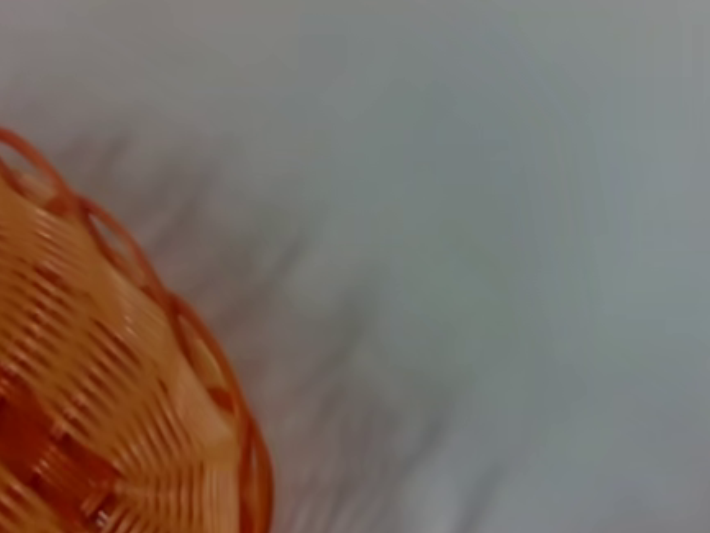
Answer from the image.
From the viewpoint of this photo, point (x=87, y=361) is 25.0 centimeters away.
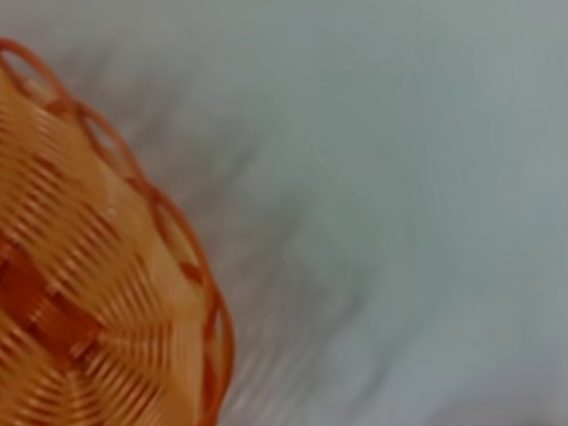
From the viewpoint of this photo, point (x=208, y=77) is 24.0 centimeters away.
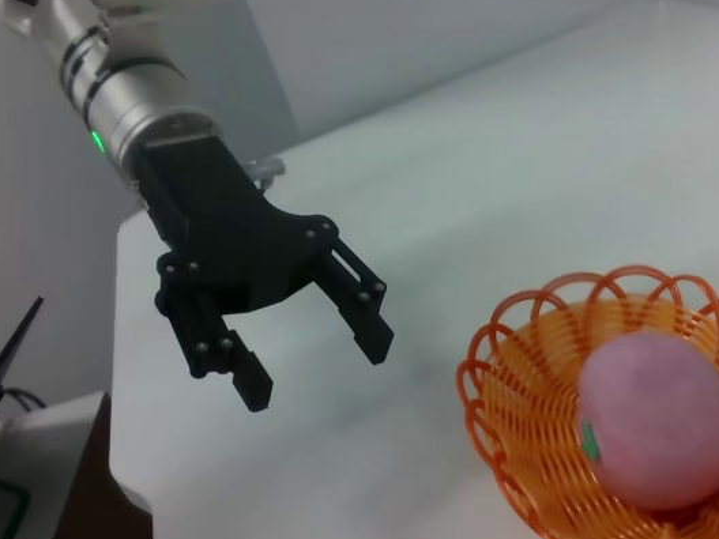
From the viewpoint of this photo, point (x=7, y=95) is 96.6 centimeters away.
